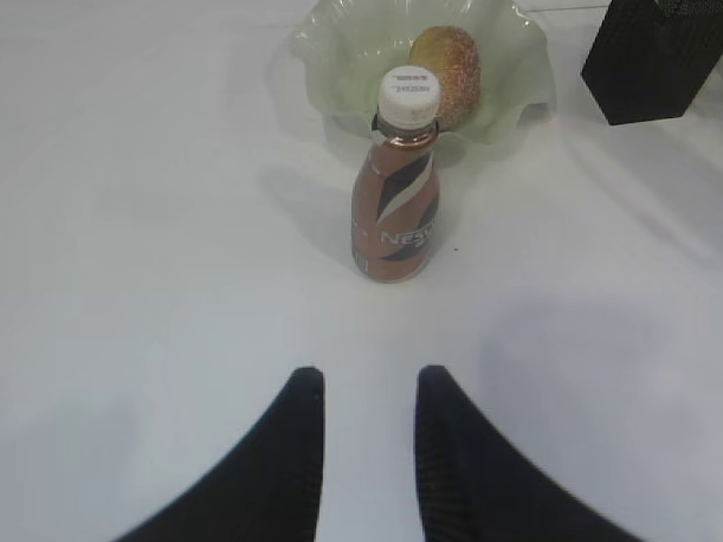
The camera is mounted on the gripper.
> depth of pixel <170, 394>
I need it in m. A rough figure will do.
around 0.38 meters
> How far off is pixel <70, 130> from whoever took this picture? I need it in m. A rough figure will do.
around 0.50 meters
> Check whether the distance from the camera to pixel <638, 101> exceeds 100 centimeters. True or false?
false
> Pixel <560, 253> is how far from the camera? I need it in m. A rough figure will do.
around 0.45 meters
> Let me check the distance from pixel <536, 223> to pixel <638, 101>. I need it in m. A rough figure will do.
around 0.15 meters
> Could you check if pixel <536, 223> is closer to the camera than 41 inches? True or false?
true
